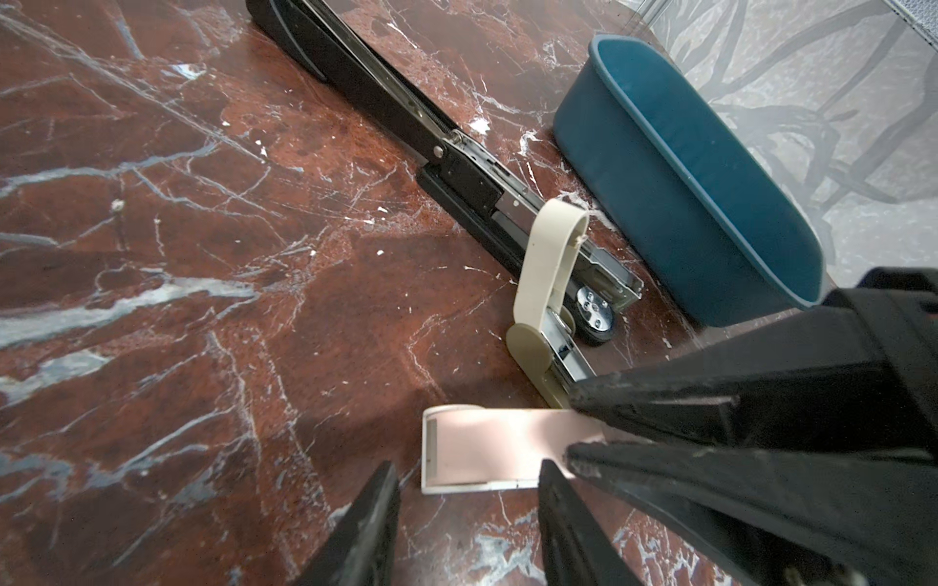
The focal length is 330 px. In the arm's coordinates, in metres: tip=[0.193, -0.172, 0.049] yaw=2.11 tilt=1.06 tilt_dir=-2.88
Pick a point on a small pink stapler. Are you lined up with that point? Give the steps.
Small pink stapler: pixel (487, 446)
Going straight down, the gripper lands at: (434, 484)
Gap right in the picture ≈ 0.015 m
Gap up in the picture ≈ 0.011 m
Picture right, in the arm's axes = (cos(yaw), sin(yaw)) = (cos(2.11), sin(2.11)) = (-0.513, 0.858)
Picture up, in the arm's axes = (-sin(yaw), cos(yaw)) = (-0.858, -0.513)
Move = gap right × picture right + gap up × picture up = 0.015 × (-0.513, 0.858) + 0.011 × (-0.858, -0.513) = (-0.017, 0.007) m
New position = tip + move = (0.193, -0.172) + (-0.017, 0.007) = (0.176, -0.165) m
Length of the move = √((-0.017)² + 0.007²) = 0.018 m
Lined up (within 0.02 m)? 0.018 < 0.02, so yes
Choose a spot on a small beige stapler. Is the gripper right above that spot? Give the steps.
Small beige stapler: pixel (548, 254)
Going straight down, the gripper lands at: (434, 484)
Gap right in the picture ≈ 0.032 m
Gap up in the picture ≈ 0.077 m
Picture right, in the arm's axes = (cos(yaw), sin(yaw)) = (cos(2.11), sin(2.11)) = (-0.513, 0.858)
Picture up, in the arm's axes = (-sin(yaw), cos(yaw)) = (-0.858, -0.513)
Move = gap right × picture right + gap up × picture up = 0.032 × (-0.513, 0.858) + 0.077 × (-0.858, -0.513) = (-0.082, -0.012) m
New position = tip + move = (0.193, -0.172) + (-0.082, -0.012) = (0.111, -0.184) m
Length of the move = √((-0.082)² + (-0.012)²) = 0.083 m
Lined up (within 0.02 m)? 0.083 ≥ 0.02, so no
